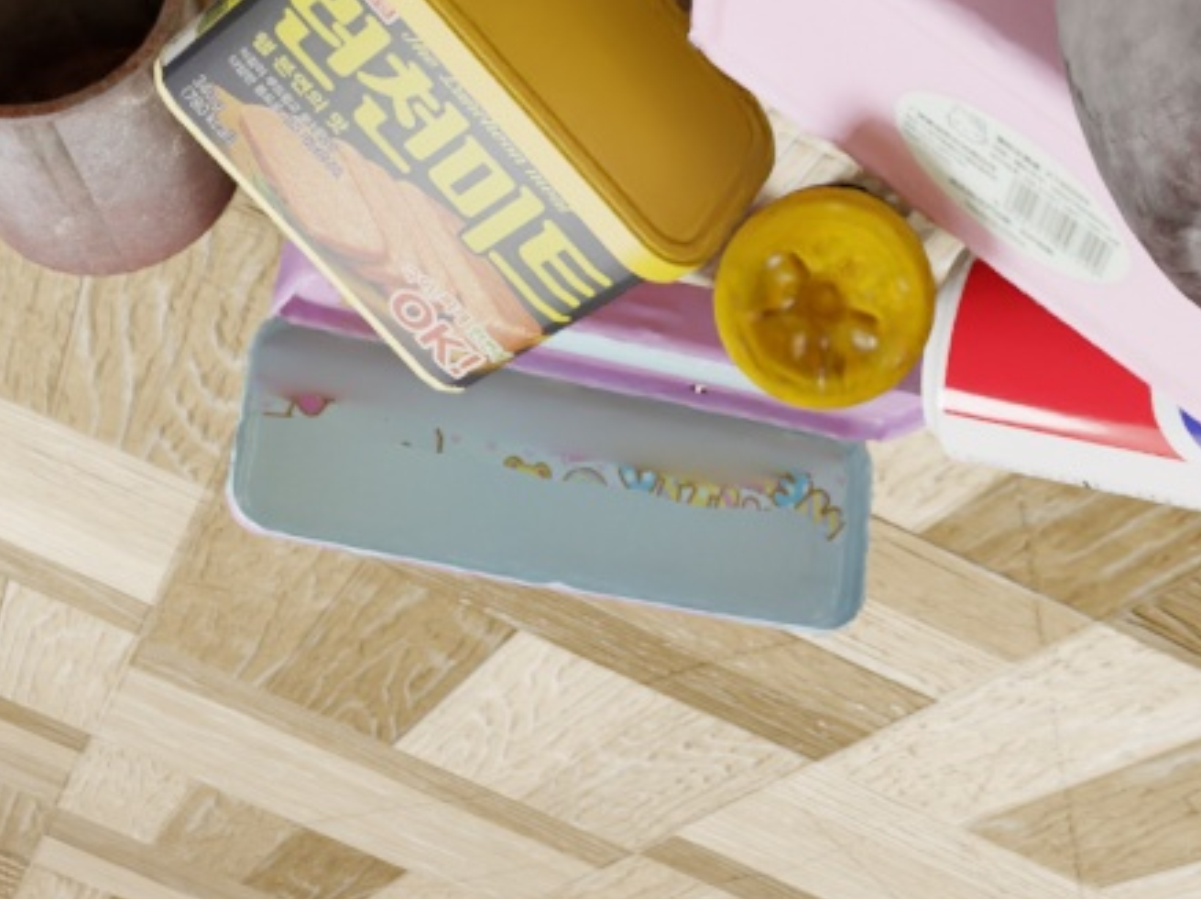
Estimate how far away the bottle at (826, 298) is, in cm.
68.1
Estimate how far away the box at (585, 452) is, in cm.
78.8
